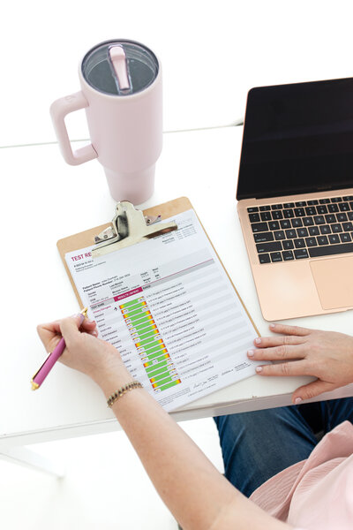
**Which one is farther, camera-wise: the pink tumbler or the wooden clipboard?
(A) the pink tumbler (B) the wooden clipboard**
(B)

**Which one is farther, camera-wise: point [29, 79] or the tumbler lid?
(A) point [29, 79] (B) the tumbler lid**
(A)

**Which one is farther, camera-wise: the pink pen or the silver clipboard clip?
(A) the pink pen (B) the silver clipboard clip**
(B)

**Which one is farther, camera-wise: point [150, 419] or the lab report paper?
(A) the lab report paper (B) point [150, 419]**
(A)

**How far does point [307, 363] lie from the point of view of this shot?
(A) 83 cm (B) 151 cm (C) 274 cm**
(A)

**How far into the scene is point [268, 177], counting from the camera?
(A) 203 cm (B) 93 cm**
(B)

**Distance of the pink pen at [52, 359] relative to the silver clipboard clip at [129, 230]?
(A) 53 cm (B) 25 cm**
(B)

